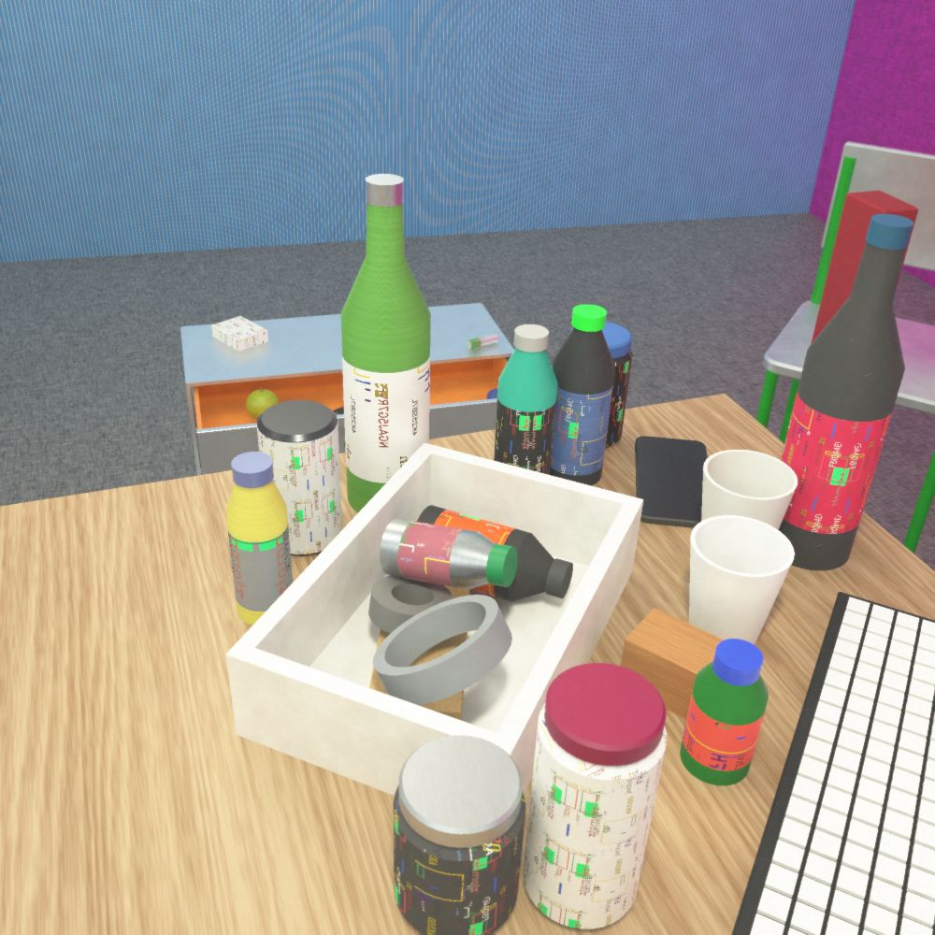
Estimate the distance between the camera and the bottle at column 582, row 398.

Roughly 93.0 centimetres.

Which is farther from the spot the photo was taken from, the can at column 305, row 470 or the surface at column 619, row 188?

The surface at column 619, row 188 sits farther back.

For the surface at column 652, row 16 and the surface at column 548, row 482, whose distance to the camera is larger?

The surface at column 652, row 16 is the farther one.

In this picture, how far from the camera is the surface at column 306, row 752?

Roughly 68.3 centimetres.

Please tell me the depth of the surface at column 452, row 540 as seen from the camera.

The depth is 74.6 centimetres.

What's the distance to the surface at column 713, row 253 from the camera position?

Looks like 411.1 centimetres.

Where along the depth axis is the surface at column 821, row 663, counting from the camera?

The camera is 76.7 centimetres from the surface at column 821, row 663.

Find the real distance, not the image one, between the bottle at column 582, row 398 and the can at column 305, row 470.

The distance is about 26.7 centimetres.

